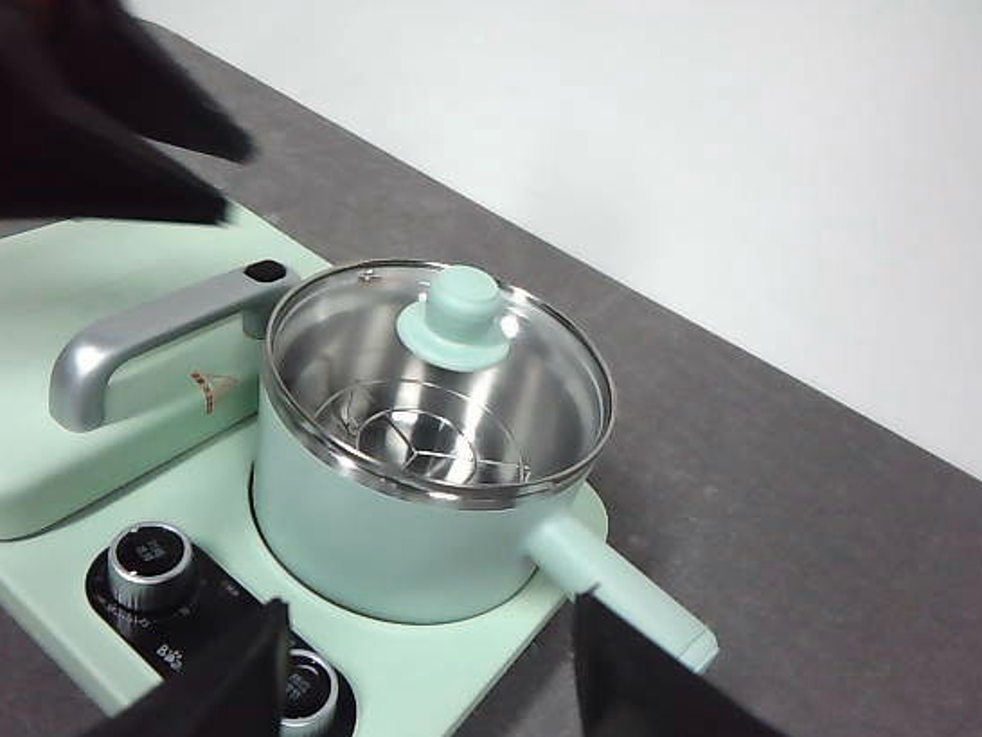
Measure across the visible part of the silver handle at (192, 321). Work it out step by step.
Actual size ≈ 13.3 cm
Edge pixels: (49, 400), (289, 269)
Apparent size = √((289 - 49)² + (400 - 269)²) = 273 px
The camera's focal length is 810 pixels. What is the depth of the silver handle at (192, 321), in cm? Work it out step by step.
Distance from the camera = focal length · actual size / apparent size = 810 · 13.3 / 273 = 39.5 cm
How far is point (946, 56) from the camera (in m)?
0.543
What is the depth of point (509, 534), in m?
0.333
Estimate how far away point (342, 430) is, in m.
0.394
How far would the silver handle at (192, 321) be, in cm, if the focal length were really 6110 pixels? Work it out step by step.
Distance from the camera = focal length · actual size / apparent size = 6110 · 13.3 / 273 = 297.7 cm
